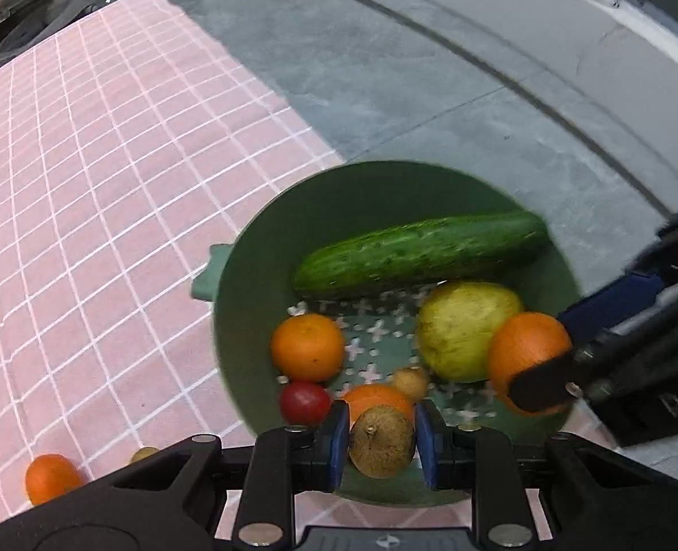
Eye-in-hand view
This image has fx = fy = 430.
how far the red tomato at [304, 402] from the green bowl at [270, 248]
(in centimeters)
Best guess: 8.4 centimetres.
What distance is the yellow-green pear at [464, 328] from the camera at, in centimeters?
About 19.7 centimetres.
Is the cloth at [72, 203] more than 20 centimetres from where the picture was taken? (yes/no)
Yes.
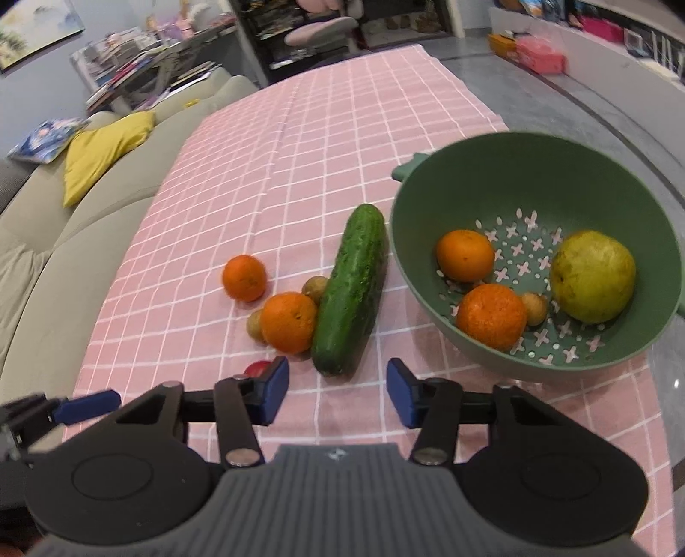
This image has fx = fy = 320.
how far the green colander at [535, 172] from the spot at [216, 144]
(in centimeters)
Best guess: 62.2 centimetres.
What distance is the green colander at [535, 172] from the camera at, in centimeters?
About 21.4 centimetres.
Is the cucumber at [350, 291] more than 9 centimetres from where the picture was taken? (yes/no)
Yes.
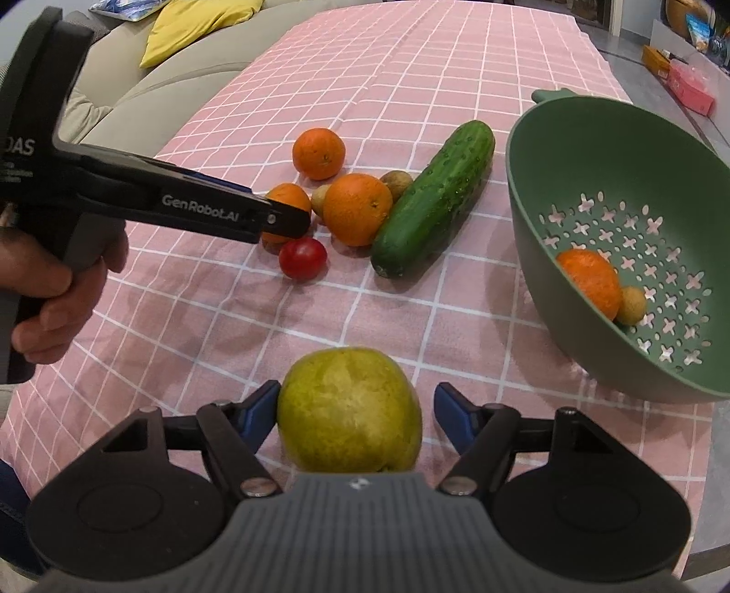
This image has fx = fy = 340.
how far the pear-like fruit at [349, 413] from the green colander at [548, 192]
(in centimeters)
Best guess: 18.9 centimetres.
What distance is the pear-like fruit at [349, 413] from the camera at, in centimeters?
About 10.3 centimetres.
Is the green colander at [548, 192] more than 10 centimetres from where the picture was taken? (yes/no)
Yes.
